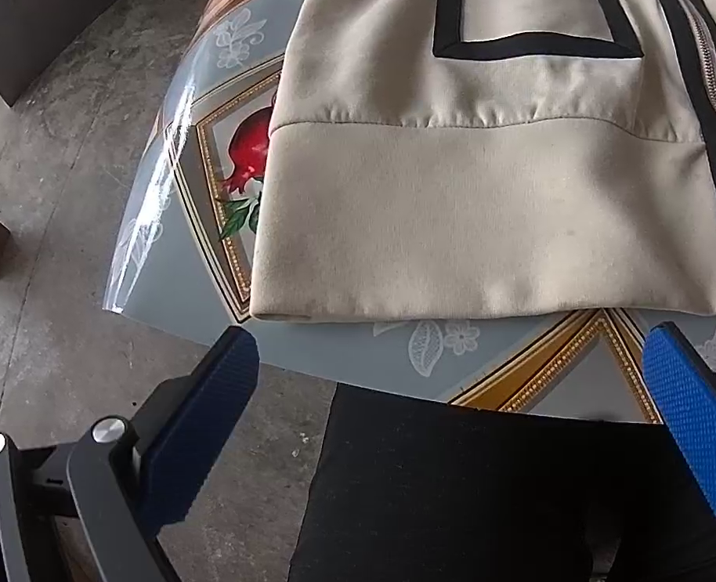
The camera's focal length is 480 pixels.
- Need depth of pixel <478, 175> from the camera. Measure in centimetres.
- 19.3 cm
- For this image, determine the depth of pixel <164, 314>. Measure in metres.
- 0.218 m
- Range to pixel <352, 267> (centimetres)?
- 19.2 cm
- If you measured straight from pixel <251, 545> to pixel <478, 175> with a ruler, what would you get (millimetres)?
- 648 mm
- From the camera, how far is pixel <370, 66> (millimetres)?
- 224 mm
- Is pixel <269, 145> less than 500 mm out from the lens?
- yes
